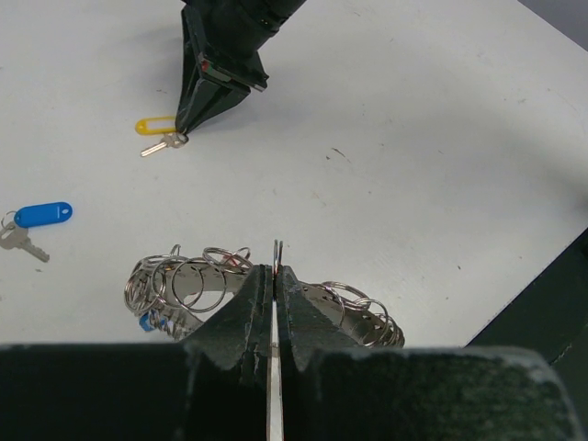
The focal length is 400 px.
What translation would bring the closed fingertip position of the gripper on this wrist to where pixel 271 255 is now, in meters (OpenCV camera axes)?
(-0.015, 0.014, 0.230)

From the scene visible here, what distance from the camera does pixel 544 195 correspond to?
469 millimetres

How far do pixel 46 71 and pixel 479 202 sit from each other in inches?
20.19

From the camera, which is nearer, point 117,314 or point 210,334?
point 210,334

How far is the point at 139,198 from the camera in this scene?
1.266 feet

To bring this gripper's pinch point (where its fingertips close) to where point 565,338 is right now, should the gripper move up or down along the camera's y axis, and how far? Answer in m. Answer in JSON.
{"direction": "down", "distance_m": 0.093}

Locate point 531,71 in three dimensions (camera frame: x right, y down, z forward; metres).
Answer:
(0.340, -0.214, 0.579)

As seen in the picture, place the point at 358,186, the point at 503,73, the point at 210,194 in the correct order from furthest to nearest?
the point at 503,73, the point at 358,186, the point at 210,194

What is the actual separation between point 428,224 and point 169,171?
0.903ft

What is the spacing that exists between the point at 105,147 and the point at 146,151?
1.67 inches

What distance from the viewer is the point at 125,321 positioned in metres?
0.329

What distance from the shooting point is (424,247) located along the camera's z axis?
1.342ft

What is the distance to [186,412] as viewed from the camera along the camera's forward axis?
0.032 m

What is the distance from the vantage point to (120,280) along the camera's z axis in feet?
1.133

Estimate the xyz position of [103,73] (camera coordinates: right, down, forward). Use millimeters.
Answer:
(-223, -173, 457)

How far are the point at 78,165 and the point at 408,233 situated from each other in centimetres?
34.2

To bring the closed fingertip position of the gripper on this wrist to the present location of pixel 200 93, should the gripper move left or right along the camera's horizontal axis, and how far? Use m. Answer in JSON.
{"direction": "left", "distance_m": 0.084}

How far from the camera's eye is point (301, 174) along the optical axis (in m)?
0.429

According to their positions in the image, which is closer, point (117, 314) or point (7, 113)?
point (117, 314)

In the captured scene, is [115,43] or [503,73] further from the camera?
[503,73]

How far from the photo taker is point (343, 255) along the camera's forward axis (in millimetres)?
390

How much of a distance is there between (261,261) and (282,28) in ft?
1.125

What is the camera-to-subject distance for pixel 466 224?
431mm

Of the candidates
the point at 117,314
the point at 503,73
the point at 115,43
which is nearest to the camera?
the point at 117,314

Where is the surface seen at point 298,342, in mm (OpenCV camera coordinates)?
(1, 24, 77)

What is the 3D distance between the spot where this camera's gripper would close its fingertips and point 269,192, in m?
0.268

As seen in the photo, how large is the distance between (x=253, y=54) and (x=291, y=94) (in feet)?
0.313
